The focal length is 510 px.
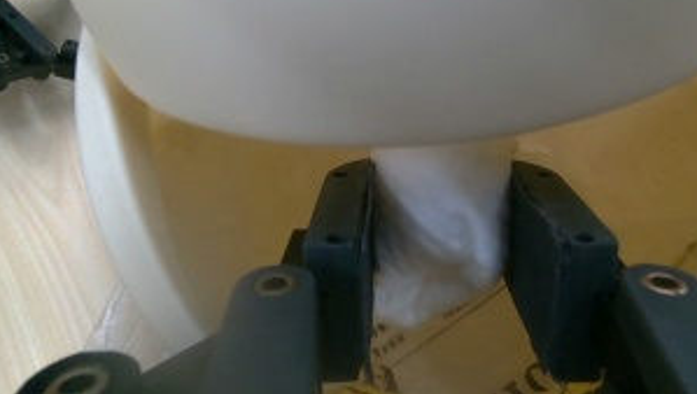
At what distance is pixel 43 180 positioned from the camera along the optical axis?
290mm

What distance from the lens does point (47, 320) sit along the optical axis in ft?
0.822

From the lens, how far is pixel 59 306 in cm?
25.3

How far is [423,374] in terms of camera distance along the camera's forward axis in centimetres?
20.2

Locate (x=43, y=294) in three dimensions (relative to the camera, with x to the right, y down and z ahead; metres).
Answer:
(-0.145, 0.047, 0.257)

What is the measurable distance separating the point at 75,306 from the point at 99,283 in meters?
0.014

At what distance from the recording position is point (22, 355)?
24.4 centimetres

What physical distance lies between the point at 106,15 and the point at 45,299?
228 millimetres

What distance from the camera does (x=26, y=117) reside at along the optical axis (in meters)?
0.313

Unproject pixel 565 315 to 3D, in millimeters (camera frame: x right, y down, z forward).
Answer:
(31, 17, 71)

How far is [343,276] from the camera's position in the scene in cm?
7.3

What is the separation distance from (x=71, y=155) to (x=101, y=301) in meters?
0.094

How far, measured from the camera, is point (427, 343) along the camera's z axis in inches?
8.09

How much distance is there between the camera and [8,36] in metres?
0.263

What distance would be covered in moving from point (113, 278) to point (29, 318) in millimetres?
40

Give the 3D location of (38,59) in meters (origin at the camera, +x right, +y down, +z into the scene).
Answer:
(-0.156, -0.070, 0.265)
